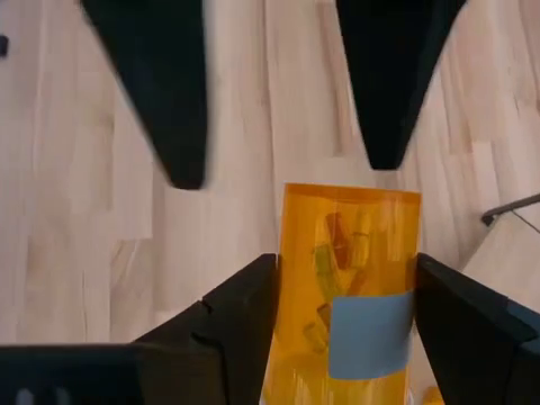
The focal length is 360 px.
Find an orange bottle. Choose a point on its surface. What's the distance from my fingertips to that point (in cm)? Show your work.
Where the fingertips would meet: pixel (346, 266), depth ≈ 10.9 cm
Orange bottle: pixel (349, 286), depth ≈ 8.6 cm
Forward = object depth - fingertip depth = 8.6 - 10.9 = -2.3 cm
Right of the fingertips ≈ -0.2 cm
Down from the fingertips ≈ 0.1 cm
Distance = √(forward² + right² + down²) = √((-2.3)² + (-0.2)² + 0.1²) = 2.3 cm
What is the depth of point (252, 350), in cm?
7.6
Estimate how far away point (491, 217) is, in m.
0.40
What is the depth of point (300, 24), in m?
0.45
